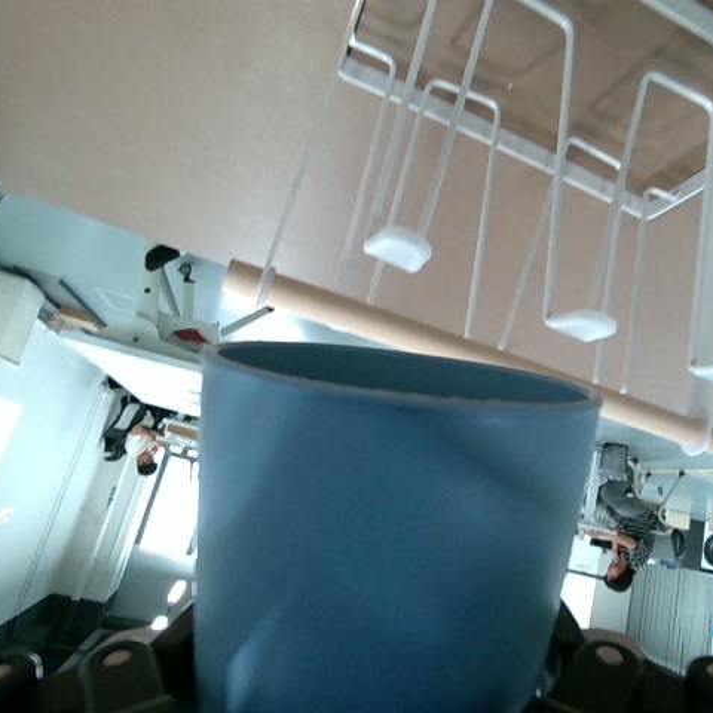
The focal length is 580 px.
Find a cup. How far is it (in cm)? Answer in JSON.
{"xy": [388, 519], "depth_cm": 8.3}
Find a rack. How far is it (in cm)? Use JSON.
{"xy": [600, 189], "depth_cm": 38.2}
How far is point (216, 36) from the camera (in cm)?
33.0
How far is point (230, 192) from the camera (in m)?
0.512
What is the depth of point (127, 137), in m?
0.462
